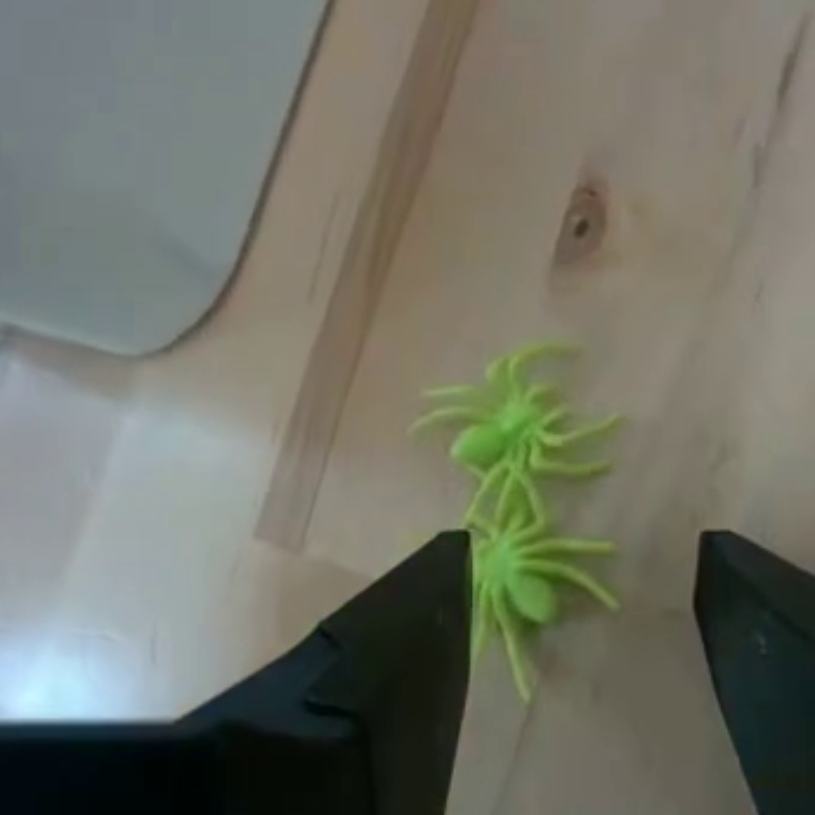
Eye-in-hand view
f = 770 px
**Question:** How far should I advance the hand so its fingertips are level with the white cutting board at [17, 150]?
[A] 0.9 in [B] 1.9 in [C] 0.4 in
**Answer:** A

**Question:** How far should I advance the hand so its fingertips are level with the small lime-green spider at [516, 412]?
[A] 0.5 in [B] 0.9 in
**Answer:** B

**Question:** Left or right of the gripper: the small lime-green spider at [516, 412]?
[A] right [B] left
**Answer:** B

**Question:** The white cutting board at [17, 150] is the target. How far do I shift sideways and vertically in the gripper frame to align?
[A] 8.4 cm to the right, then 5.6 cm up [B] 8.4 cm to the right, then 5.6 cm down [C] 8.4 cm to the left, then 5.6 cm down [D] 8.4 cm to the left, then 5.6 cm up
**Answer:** D

